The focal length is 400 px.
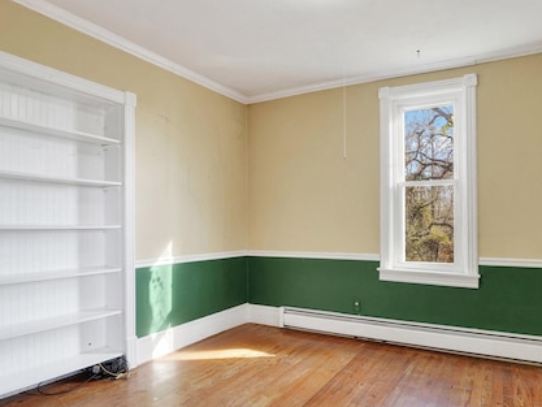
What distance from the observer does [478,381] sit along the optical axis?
2.99m

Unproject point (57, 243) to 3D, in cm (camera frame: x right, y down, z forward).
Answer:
(-168, 32, 318)

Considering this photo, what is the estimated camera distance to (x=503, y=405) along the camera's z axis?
102 inches

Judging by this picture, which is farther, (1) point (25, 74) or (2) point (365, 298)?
(2) point (365, 298)

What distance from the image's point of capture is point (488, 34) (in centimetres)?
325

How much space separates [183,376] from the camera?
3215 millimetres

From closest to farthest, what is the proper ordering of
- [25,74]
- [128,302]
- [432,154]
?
1. [25,74]
2. [128,302]
3. [432,154]

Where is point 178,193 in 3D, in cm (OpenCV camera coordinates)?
(-91, -10, 401)

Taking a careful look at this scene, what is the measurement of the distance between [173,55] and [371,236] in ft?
8.59

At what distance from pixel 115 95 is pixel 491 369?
12.8 ft

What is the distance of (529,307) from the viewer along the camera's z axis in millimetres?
3375

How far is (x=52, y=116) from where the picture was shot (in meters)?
3.17

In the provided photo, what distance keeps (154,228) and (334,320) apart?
213cm

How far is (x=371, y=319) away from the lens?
4106 mm

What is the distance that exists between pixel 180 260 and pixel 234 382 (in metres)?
1.39

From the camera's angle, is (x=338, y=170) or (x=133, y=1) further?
(x=338, y=170)

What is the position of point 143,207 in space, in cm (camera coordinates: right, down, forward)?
(-114, 4, 362)

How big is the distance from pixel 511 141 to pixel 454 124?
1.81 ft

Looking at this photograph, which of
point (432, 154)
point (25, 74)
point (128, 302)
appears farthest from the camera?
point (432, 154)

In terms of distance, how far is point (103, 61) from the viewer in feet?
11.0

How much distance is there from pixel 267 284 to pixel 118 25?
305 cm

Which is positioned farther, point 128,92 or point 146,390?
point 128,92

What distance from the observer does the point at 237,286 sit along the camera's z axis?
4.77 metres
